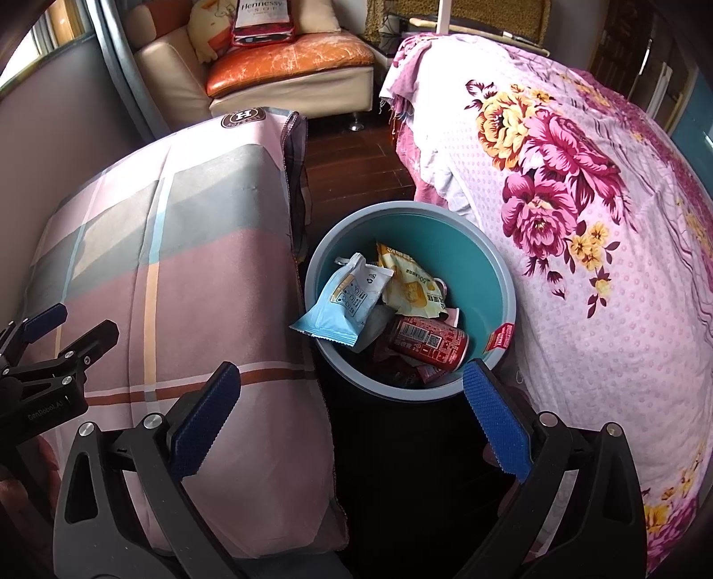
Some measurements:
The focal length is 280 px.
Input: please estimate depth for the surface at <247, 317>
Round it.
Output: Maybe 0.22 metres.
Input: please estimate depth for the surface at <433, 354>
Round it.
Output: Maybe 0.32 metres.
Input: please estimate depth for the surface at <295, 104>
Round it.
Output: Maybe 0.87 metres.
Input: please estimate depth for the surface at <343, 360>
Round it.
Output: Maybe 0.25 metres.
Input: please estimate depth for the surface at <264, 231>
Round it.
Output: Maybe 0.26 metres.
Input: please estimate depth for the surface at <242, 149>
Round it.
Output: Maybe 0.32 metres.
